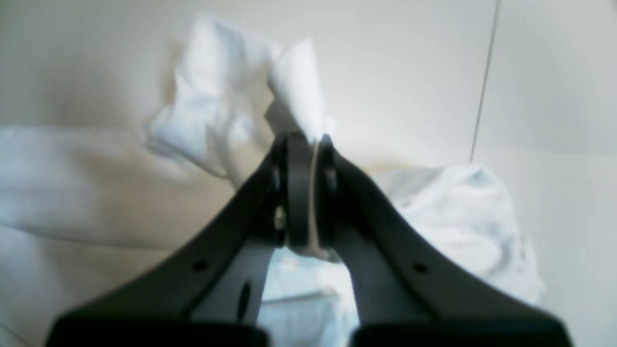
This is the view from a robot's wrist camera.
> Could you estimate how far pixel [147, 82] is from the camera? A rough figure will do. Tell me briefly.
The camera is 22cm from pixel [147, 82].
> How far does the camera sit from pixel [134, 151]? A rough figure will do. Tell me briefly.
Its depth is about 21cm.
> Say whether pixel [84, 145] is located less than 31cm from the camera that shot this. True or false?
true
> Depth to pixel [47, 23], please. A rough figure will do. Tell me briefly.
I'd say 22cm.
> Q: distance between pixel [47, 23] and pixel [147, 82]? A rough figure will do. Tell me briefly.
~10cm
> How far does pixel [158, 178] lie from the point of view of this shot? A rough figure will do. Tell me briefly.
Close to 21cm.
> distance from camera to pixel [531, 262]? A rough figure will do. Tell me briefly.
About 22cm.
